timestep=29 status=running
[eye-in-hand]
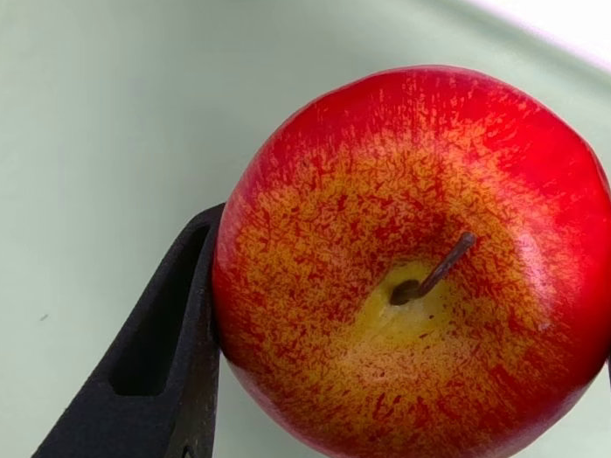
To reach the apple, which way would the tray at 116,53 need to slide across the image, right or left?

right

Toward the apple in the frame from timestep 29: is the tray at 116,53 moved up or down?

down

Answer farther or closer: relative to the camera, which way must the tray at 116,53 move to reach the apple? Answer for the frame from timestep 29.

closer

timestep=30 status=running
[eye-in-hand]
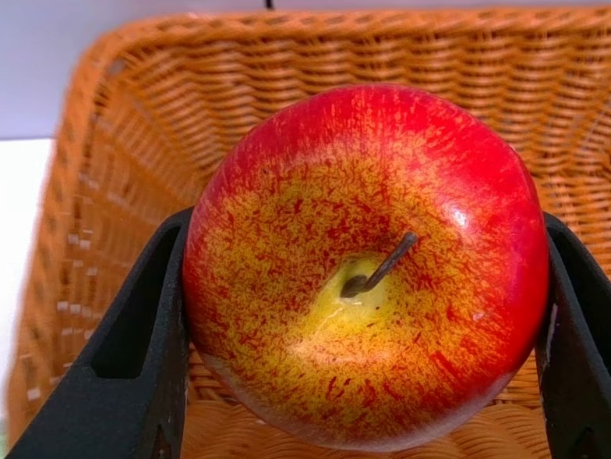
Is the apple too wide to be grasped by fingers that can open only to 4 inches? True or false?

false

